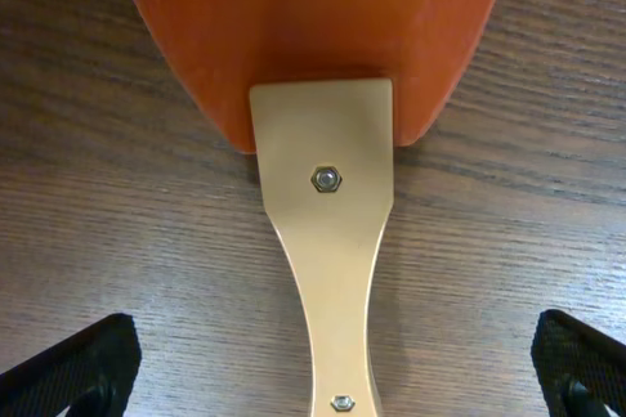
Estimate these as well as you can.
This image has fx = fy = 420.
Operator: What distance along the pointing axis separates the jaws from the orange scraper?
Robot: roughly 3.2 centimeters
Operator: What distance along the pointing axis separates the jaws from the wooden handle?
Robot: roughly 2.6 centimeters
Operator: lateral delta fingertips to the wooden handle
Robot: 0.3 centimeters left
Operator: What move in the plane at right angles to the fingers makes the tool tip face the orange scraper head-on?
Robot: 0.4 centimeters left and 5.9 centimeters up
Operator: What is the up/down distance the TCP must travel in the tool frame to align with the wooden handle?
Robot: 4.2 centimeters up
